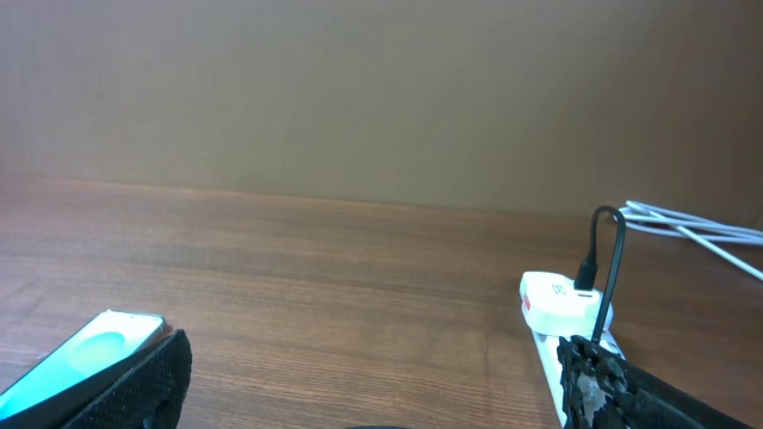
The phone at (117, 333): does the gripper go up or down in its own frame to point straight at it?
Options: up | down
down
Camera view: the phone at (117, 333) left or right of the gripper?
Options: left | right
left
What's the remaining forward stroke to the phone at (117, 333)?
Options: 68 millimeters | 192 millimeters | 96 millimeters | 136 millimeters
192 millimeters
